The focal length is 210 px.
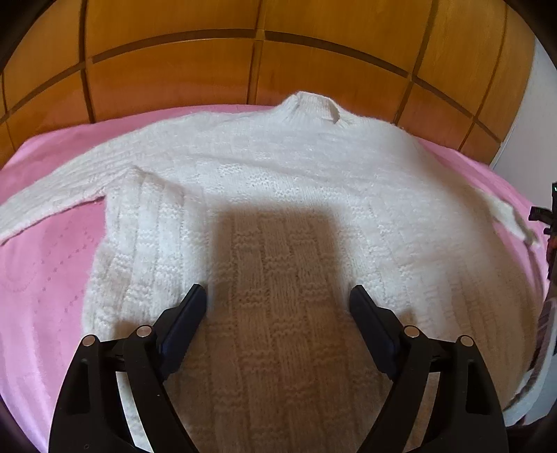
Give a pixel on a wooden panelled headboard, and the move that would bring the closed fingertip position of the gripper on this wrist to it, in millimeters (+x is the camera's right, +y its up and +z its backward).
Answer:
(264, 59), offset (-25, 352, -171)

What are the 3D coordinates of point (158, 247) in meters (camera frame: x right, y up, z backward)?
(-0.073, -0.010, -0.117)

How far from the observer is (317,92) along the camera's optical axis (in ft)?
1.22

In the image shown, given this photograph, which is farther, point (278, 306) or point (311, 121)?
point (311, 121)

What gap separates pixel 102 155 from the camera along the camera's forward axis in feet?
0.57

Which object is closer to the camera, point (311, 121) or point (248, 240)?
point (248, 240)

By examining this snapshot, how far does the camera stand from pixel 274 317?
0.11 metres

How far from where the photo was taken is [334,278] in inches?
4.93

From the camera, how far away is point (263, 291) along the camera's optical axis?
11.5 cm

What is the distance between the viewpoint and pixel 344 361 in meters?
0.09

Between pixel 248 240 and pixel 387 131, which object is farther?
pixel 387 131

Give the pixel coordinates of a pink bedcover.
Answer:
(45,278)

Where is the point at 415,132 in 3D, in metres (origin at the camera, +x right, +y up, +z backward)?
(0.388, 0.278, -0.465)

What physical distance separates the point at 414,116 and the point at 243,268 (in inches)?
23.12

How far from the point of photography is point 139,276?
0.343ft

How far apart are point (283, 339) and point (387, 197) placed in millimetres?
157

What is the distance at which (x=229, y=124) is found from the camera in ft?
0.77

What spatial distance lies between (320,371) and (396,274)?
8.1 cm

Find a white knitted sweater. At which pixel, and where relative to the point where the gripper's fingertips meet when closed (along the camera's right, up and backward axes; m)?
(279, 181), offset (0.001, 0.075, -0.040)

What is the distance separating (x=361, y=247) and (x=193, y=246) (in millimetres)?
110
